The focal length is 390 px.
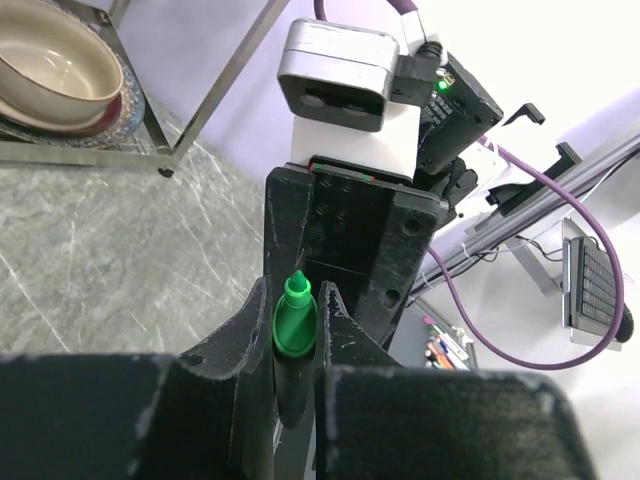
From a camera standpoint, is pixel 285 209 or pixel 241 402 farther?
pixel 285 209

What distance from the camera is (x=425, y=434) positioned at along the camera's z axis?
3.2 centimetres

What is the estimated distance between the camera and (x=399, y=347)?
0.77m

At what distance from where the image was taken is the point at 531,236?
2.555ft

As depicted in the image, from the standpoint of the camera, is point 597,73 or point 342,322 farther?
point 597,73

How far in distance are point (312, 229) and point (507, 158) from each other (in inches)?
10.51

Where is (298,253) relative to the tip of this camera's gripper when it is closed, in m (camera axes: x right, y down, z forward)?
(-0.003, -0.013, 0.026)

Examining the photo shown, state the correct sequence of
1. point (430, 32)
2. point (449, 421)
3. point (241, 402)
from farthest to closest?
point (430, 32), point (241, 402), point (449, 421)

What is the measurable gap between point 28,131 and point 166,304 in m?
0.25

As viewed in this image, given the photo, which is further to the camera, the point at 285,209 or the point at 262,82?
the point at 262,82

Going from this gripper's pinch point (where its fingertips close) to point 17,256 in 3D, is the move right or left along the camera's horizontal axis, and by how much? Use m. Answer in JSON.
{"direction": "left", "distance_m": 0.294}

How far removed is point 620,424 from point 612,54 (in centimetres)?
111.9

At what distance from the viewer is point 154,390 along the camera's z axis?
0.04m

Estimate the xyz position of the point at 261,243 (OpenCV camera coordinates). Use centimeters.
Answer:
(-9.8, 0.2, 67.0)

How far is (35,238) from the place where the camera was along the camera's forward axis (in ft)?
1.34

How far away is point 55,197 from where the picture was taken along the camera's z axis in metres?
0.45

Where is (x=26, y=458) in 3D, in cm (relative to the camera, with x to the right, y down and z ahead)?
(-2.3, 1.7, 3.0)

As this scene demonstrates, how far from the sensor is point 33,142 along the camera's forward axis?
0.43 meters

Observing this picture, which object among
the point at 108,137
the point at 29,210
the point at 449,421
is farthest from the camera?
the point at 108,137

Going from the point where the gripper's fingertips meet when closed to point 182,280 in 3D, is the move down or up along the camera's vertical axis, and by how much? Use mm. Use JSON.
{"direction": "down", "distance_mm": 32}

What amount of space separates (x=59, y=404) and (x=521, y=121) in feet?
1.62

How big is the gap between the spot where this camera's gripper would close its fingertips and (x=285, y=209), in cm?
4.0

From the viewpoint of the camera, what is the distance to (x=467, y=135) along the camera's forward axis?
22.4 cm

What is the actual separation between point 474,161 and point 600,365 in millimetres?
1048

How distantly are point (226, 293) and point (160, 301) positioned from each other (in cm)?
10.0

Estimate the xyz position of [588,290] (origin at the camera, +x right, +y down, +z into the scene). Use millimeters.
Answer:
(434, 77, 623)

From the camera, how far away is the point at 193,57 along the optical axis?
0.71 meters
